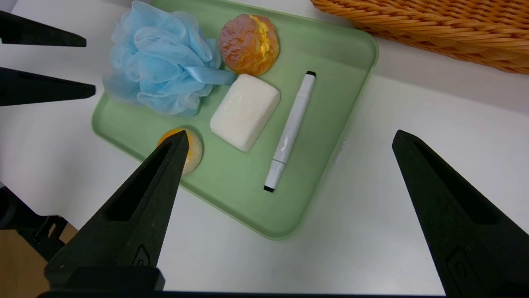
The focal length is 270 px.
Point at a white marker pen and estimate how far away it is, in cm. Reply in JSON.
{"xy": [283, 150], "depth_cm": 31.3}
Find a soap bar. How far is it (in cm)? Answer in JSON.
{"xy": [246, 108], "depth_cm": 32.7}
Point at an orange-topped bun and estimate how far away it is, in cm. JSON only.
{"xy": [249, 35], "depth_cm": 31.8}
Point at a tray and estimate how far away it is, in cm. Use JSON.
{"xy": [331, 50], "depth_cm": 33.7}
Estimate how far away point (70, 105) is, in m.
0.48
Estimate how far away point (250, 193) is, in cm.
33.0
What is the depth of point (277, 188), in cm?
32.1
